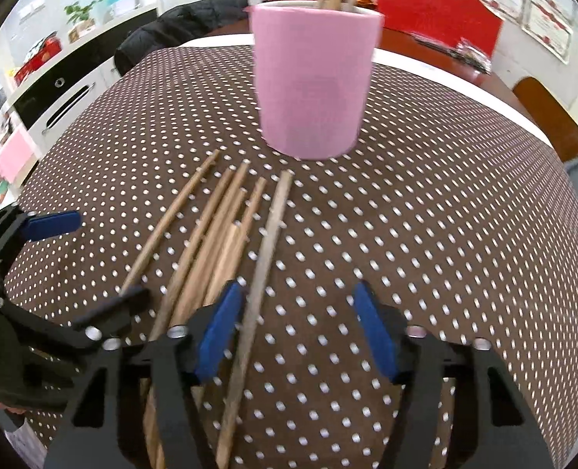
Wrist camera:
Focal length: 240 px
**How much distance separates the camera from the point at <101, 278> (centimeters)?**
The depth is 12.7 cm.

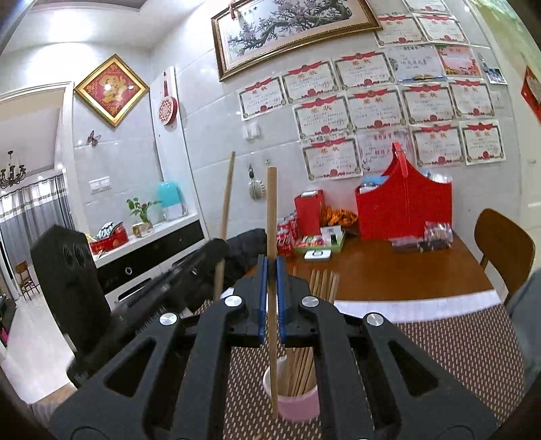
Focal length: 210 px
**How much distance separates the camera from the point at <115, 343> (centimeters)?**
The depth is 6.8 cm.

